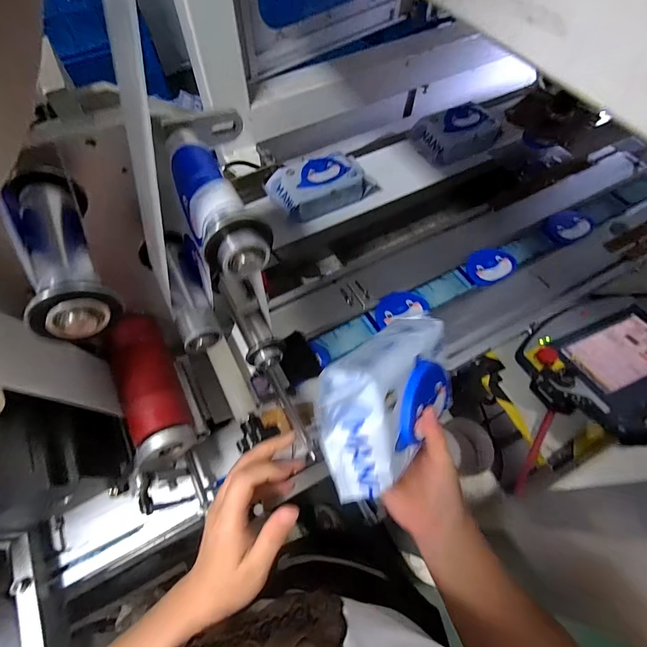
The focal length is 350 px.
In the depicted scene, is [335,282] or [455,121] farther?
[455,121]

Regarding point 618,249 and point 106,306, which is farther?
point 618,249

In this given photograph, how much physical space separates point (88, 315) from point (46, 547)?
1.421ft

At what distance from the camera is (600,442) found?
1.768ft

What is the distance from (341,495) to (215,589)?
123mm

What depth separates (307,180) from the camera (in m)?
0.73

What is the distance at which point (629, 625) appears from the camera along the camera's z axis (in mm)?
288

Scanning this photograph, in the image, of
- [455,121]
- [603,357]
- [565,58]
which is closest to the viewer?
[565,58]

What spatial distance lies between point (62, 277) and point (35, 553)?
1.419ft

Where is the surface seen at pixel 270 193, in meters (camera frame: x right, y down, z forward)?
(-0.113, -0.272, 0.741)

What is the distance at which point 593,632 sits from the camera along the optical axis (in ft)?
1.10

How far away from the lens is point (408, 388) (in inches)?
12.55

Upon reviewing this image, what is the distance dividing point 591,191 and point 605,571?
2.351 ft

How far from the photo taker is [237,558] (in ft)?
0.84

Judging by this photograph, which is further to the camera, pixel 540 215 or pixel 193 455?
pixel 540 215

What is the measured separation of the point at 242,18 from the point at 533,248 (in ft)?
2.63

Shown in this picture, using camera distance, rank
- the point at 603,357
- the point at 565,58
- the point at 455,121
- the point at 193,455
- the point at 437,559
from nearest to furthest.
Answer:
the point at 565,58, the point at 437,559, the point at 193,455, the point at 603,357, the point at 455,121

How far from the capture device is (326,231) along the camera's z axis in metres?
0.77

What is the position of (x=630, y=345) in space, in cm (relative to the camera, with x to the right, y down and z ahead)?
(47.0, 3.5, 55.8)

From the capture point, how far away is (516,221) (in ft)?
2.35

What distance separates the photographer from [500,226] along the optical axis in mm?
724

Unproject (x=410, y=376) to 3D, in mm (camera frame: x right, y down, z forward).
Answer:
(79, 49, 324)

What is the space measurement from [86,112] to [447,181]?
68.8 centimetres
